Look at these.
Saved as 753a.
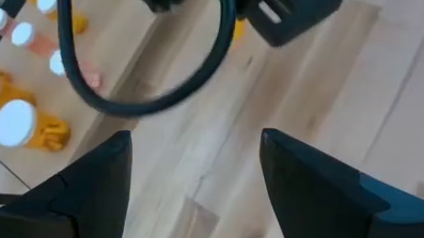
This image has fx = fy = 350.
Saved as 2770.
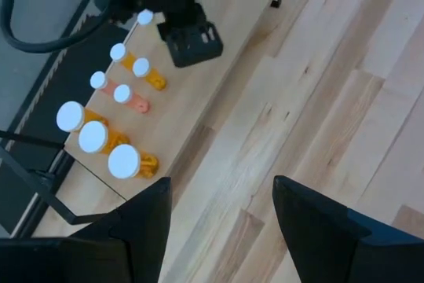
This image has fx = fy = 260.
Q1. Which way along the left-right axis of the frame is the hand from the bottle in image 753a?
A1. right

